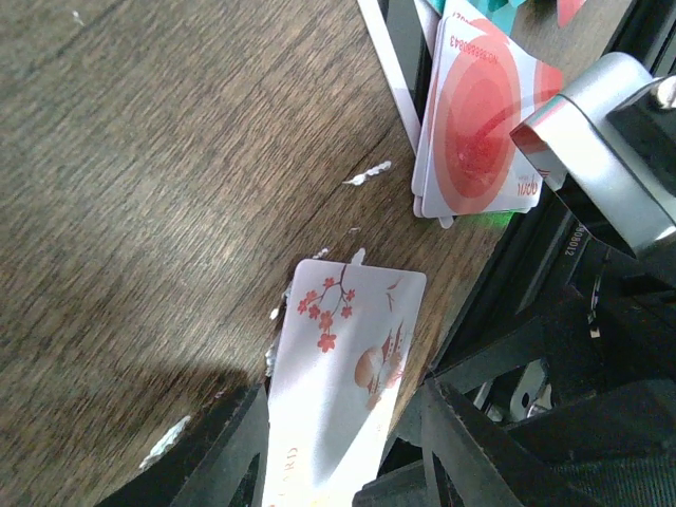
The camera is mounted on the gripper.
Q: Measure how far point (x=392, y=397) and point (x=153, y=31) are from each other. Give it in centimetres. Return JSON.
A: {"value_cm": 12.0}
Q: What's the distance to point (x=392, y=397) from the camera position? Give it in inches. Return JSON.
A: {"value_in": 5.4}
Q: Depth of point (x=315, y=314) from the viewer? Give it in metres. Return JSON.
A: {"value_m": 0.104}
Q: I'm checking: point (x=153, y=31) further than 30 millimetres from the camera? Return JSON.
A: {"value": true}
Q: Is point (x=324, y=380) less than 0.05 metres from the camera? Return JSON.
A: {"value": false}
